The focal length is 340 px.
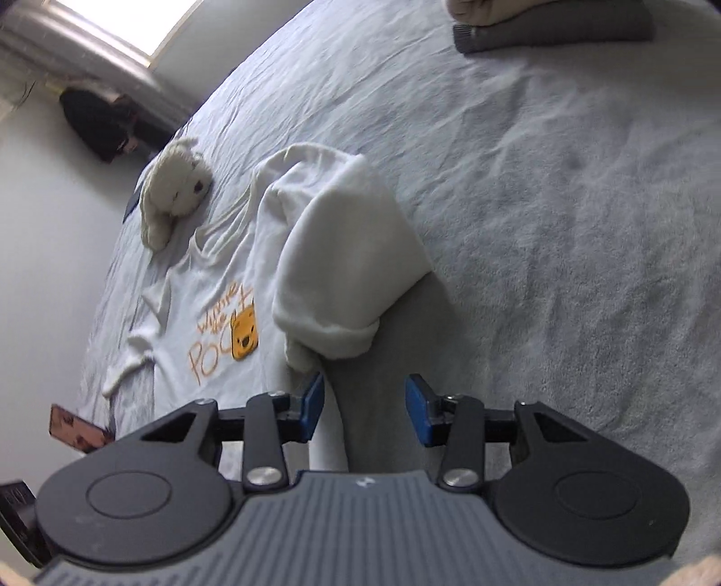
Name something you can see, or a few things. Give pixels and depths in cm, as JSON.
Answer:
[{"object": "bunched sleeve", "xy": [347, 252], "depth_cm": 18.7}]

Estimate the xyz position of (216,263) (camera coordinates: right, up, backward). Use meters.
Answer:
(-0.178, 0.044, -0.381)

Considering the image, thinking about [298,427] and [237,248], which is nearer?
[298,427]

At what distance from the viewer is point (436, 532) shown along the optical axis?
44 mm

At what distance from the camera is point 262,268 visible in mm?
267

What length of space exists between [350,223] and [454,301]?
0.073 metres

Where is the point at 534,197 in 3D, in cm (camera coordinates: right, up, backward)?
(10.0, 5.9, -17.1)

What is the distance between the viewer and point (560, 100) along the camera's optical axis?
7.03 inches

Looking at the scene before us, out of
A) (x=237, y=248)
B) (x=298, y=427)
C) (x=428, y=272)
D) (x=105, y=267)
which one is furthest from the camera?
(x=105, y=267)

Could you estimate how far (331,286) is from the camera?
18.7 centimetres

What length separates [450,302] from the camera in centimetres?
18.2

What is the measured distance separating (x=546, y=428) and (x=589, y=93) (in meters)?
0.231

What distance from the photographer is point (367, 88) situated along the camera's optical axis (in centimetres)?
33.7

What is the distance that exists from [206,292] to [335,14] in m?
0.741

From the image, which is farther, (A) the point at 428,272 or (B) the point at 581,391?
(A) the point at 428,272

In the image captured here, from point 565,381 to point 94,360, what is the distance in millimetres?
1191

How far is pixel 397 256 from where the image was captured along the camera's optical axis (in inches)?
7.34

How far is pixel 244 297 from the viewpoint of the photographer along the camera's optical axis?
1.029 ft
